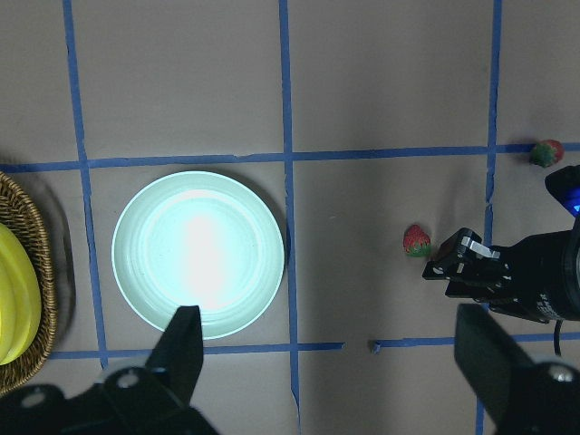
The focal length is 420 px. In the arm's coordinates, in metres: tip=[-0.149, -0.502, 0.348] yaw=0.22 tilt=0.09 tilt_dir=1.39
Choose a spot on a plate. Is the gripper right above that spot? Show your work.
Plate: at (198, 239)
Going straight down, the gripper lands at: (303, 213)
Error right in the image ≈ -0.125 m
Error up in the image ≈ -0.028 m
Image right, in the arm's axes = (cos(yaw), sin(yaw)) = (cos(0.22), sin(0.22)) = (0.976, 0.218)
Image up, in the arm's axes = (-sin(yaw), cos(yaw)) = (-0.218, 0.976)
Move = error right × image right + error up × image up = -0.125 × (0.976, 0.218) + (-0.028) × (-0.218, 0.976) = (-0.116, -0.055) m
Target = tip + move = (-0.149, -0.502) + (-0.116, -0.055) = (-0.265, -0.557) m
Length of the move = √((-0.116)² + (-0.055)²) = 0.128 m
Lined up (within 0.02 m)? 0.128 ≥ 0.02, so no
